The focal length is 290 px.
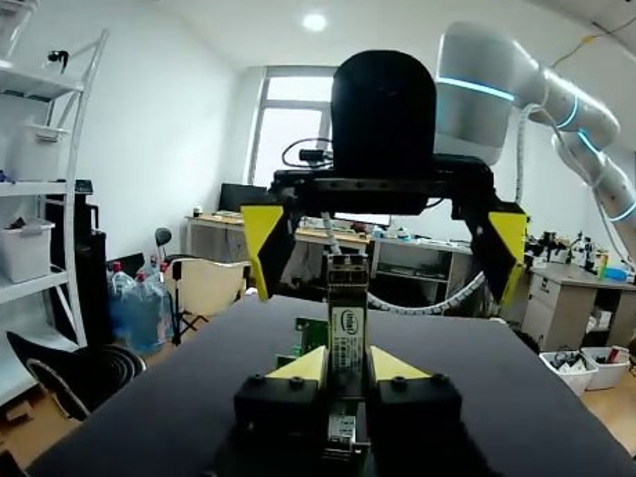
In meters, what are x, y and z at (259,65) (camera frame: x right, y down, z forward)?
(-0.769, -2.111, 3.078)

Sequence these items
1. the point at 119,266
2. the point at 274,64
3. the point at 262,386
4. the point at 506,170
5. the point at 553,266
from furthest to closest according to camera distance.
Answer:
1. the point at 274,64
2. the point at 506,170
3. the point at 553,266
4. the point at 119,266
5. the point at 262,386

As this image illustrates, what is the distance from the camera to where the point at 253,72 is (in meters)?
3.21

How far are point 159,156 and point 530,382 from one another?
9.174 ft

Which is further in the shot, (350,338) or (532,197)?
(532,197)

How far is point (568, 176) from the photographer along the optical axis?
7.612 feet

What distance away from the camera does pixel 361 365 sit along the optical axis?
0.10 metres

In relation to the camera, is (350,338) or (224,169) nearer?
(350,338)

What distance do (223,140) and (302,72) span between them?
4.067 ft

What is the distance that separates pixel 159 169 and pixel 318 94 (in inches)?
77.60

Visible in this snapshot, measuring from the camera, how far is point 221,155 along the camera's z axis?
323.6cm

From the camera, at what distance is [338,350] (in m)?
0.10

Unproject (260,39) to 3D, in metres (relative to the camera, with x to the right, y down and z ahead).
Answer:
(-0.632, -2.003, 2.407)

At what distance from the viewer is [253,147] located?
3.37 meters

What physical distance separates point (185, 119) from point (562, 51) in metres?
3.45

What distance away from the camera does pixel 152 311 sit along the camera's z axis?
1552 millimetres

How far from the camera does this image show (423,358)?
18.65 inches
